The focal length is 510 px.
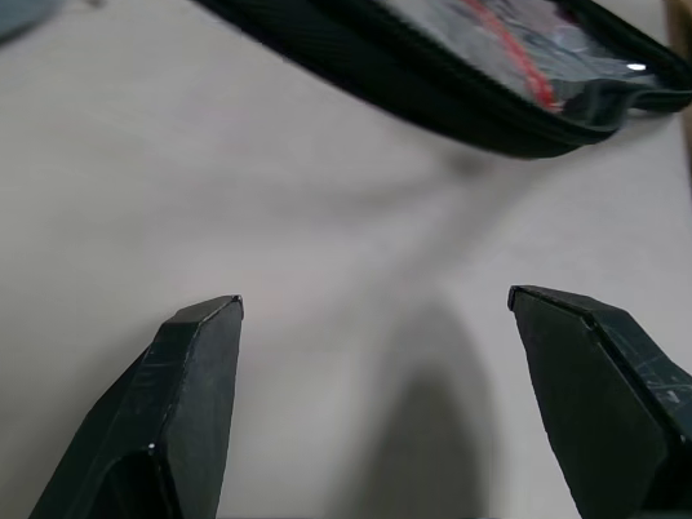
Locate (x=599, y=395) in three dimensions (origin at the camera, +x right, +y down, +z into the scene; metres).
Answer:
(0.036, 0.020, 0.074)

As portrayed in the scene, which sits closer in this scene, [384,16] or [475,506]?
[384,16]

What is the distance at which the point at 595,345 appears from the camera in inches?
2.98

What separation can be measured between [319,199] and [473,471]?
0.074 meters

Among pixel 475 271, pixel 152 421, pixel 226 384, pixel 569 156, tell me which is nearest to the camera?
pixel 152 421

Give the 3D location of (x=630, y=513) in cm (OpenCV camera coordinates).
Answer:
(3.7, 3.3, 6.8)

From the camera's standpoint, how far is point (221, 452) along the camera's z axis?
0.080m

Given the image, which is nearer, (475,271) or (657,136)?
(475,271)

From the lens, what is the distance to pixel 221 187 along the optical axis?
127 millimetres

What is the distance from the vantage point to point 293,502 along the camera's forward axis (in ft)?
0.302

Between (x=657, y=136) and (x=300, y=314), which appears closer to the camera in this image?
(x=300, y=314)

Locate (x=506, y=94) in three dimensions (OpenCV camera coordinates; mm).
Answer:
(29, -29, 91)

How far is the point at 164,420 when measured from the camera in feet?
0.205

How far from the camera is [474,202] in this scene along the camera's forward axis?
152mm

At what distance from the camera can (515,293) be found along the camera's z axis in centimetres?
10.7

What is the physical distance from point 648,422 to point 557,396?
23mm

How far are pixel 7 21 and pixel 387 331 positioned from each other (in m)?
0.124

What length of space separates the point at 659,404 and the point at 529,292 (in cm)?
3.9

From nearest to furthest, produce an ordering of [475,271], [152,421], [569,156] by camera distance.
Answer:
[152,421] → [475,271] → [569,156]

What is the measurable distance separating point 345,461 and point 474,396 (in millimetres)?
33

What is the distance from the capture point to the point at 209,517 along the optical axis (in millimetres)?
74

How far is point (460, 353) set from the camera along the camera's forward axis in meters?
0.119
